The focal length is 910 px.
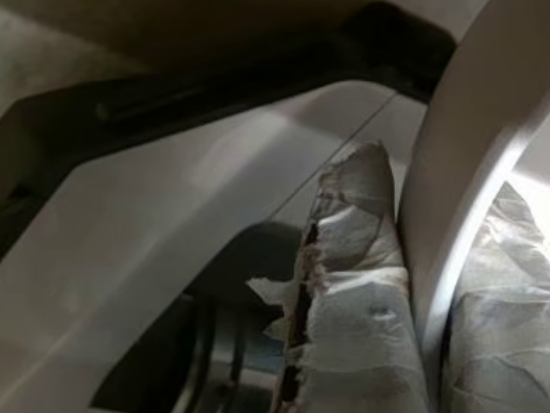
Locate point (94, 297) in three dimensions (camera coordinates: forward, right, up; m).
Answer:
(0.487, -0.094, -0.048)

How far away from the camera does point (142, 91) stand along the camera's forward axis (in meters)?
0.490

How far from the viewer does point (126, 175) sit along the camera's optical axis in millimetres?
469

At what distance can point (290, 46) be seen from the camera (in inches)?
18.88

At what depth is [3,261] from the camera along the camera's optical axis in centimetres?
48.5

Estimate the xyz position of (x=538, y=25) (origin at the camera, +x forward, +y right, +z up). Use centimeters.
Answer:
(10.0, 2.9, 2.0)

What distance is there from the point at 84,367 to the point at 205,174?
0.129 meters

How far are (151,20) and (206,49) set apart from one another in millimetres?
46

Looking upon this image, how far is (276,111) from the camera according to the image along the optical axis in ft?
1.498

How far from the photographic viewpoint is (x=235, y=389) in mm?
601

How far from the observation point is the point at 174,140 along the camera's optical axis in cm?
46.3

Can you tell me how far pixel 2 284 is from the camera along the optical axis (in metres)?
0.489

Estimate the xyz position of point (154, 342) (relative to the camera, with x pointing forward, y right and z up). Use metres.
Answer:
(0.535, -0.069, -0.079)

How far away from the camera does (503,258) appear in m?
0.096
